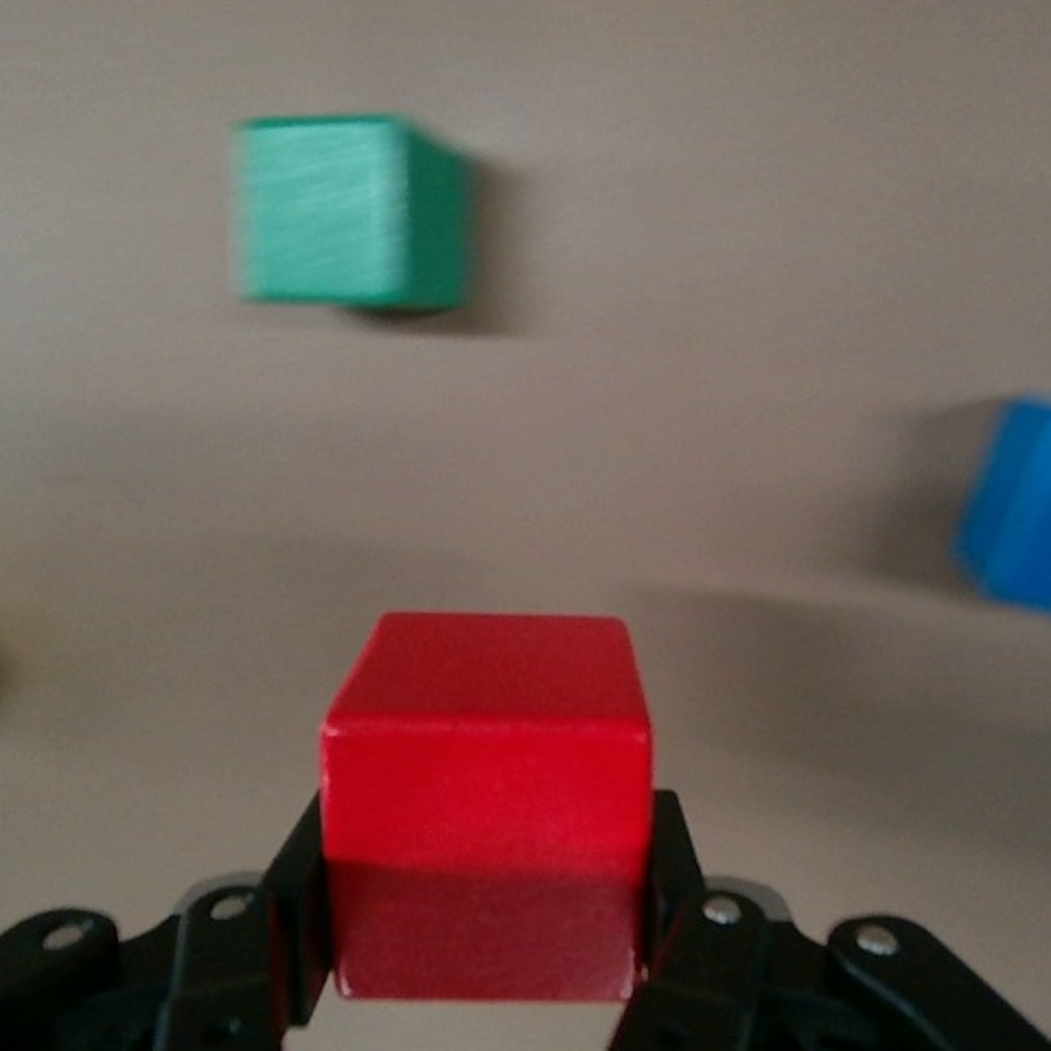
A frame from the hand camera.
[request] Looking at the picture, what's the actual width of the red block at (482, 738) in inches? Just the number.
[reply] 1.9
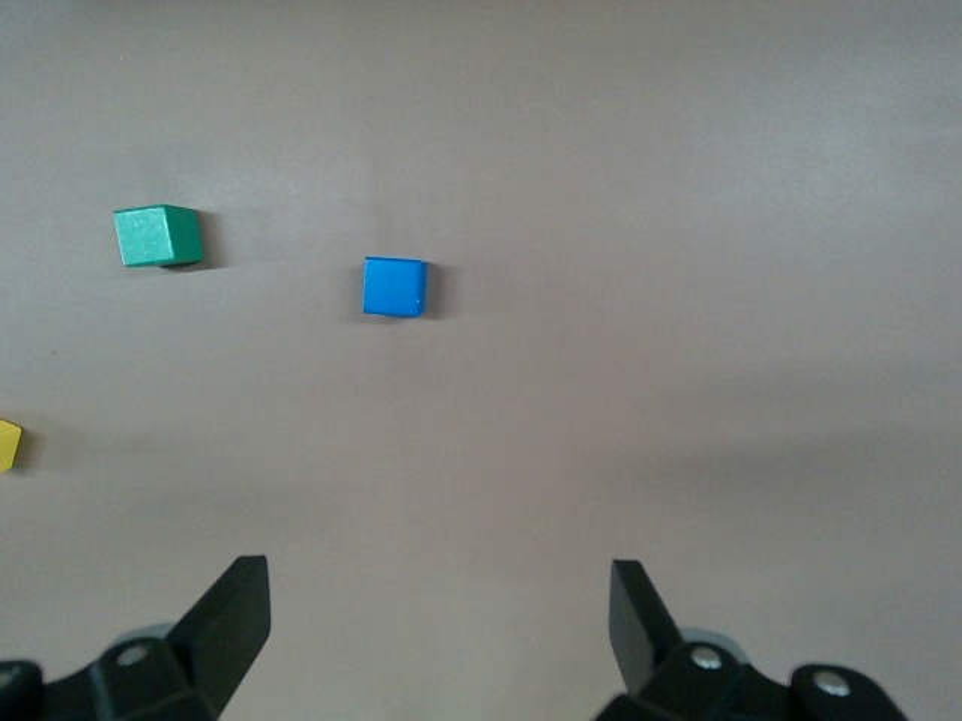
[request] Looking at the picture, what's the actual width of the blue block at (396, 281) in inches? Just the number.
[reply] 2.1
